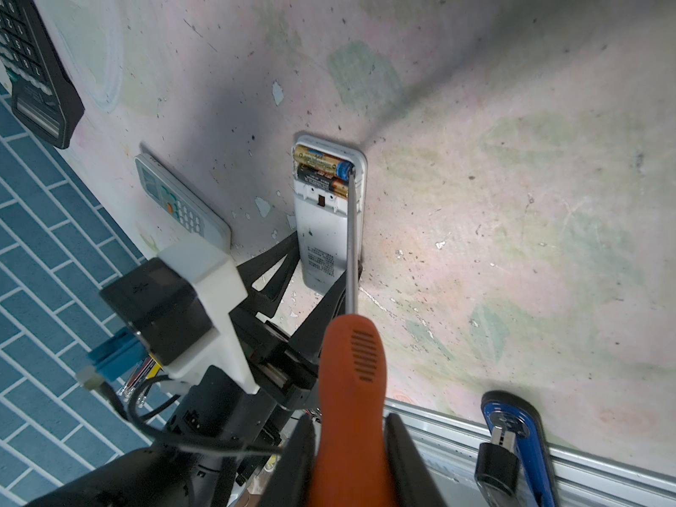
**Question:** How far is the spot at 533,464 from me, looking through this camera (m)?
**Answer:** 0.227 metres

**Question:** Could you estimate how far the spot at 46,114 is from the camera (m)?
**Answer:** 0.368 metres

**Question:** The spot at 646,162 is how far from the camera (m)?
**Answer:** 0.107 metres

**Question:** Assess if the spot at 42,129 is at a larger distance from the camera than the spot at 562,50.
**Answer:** yes

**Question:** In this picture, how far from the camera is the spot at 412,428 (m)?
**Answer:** 0.340 metres

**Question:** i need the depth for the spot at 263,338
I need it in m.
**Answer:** 0.186 metres

